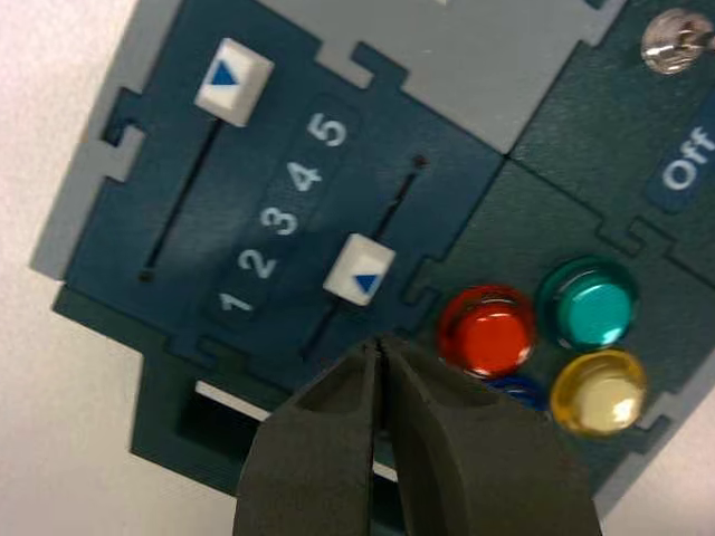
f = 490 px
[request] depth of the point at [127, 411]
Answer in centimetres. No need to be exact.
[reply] ~25 cm
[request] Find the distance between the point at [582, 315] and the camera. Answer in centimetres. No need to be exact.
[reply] ~15 cm
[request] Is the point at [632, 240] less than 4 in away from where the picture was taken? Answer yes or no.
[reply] no
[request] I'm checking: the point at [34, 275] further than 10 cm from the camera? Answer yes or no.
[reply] yes
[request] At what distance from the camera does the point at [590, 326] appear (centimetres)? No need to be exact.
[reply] ~15 cm
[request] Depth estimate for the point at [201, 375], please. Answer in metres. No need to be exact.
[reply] ~0.16 m
